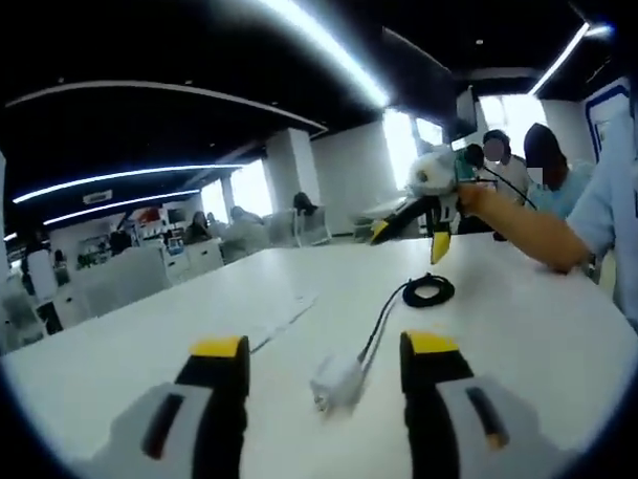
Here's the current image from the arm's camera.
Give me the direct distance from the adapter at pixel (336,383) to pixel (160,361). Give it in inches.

About 11.9in.

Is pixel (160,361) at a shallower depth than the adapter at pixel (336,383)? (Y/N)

N.

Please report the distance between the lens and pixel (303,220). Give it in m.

About 2.767m.

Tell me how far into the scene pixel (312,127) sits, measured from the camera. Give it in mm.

About 4458mm.

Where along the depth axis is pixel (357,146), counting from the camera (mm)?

About 4466mm.

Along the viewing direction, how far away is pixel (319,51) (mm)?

About 2085mm.

